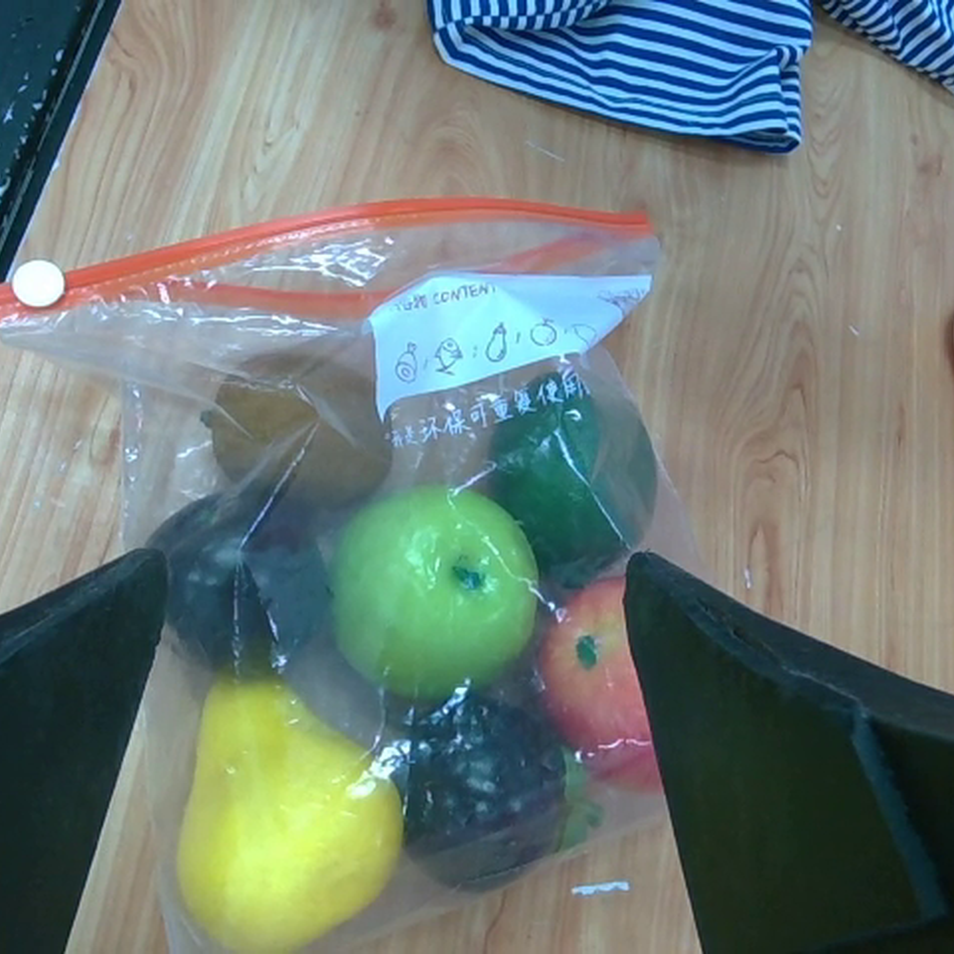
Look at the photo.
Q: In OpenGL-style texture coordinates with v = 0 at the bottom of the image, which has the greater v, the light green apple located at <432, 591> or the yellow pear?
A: the light green apple
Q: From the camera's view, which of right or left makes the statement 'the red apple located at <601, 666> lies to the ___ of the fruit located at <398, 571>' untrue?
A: left
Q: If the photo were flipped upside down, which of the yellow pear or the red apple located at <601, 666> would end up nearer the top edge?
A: the yellow pear
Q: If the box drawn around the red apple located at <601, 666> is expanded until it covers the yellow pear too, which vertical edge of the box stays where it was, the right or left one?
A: right
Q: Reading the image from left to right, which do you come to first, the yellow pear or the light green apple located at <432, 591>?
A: the yellow pear
